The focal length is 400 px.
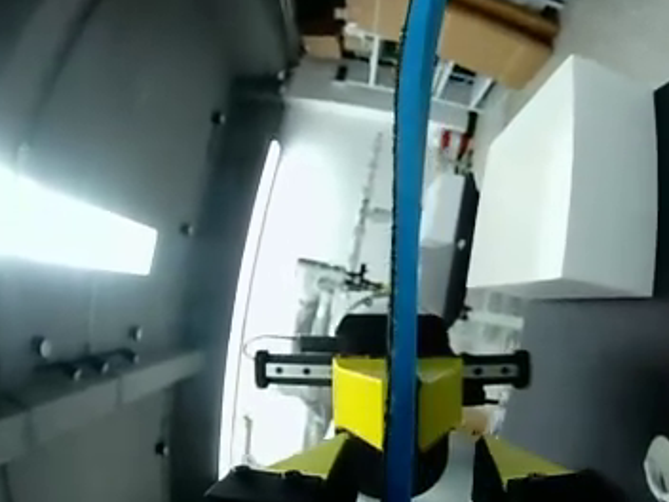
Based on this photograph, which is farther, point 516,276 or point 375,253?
point 375,253

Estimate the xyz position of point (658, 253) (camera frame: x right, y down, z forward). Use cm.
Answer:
(38.7, -0.7, 37.2)

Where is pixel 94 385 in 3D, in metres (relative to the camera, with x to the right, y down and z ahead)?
(-1.965, 0.961, 2.664)

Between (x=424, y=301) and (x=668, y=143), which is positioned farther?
(x=424, y=301)

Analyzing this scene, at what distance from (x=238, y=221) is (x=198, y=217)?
0.562 m

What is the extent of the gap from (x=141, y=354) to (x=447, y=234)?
12.064ft

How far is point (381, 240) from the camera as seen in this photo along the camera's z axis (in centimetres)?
460.5

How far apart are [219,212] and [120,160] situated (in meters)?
1.930

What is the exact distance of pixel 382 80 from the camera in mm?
4846

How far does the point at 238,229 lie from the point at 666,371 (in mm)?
5024

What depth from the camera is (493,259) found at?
24.61 inches

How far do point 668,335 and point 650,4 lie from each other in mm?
2067

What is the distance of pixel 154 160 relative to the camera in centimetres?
383.9

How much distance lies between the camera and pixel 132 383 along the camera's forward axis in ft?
10.694

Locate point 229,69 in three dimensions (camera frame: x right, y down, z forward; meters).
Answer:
(-1.466, -2.369, 4.809)

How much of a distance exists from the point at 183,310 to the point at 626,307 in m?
5.242

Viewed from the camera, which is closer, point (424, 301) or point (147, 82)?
point (424, 301)

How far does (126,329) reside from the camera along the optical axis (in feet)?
12.252

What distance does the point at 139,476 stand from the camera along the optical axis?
3.855m

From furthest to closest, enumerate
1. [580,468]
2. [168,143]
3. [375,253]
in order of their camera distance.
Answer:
[375,253], [168,143], [580,468]

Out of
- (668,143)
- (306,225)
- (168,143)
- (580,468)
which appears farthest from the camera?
(306,225)

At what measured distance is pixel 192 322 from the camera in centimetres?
503.8

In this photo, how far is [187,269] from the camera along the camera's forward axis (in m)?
5.056
